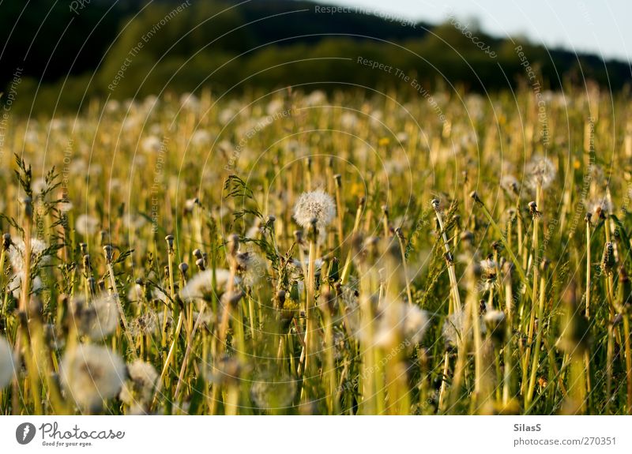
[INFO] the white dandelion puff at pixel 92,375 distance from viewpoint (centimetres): 64.7
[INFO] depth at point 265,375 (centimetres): 71.2
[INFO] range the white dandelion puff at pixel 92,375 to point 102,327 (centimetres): 15.8
